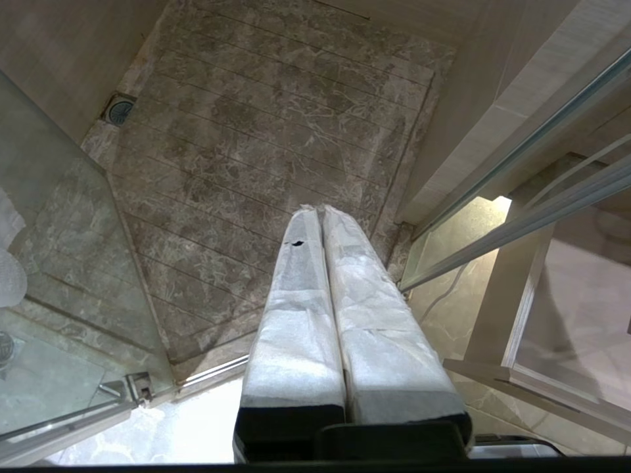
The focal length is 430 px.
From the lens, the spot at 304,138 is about 112.0 cm away.
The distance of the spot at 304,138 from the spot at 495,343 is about 67.3 cm.
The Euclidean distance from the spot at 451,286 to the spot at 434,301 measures 5.7 cm.
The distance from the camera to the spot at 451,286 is 106.6 cm.
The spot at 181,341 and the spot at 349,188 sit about 55.1 cm from each other.
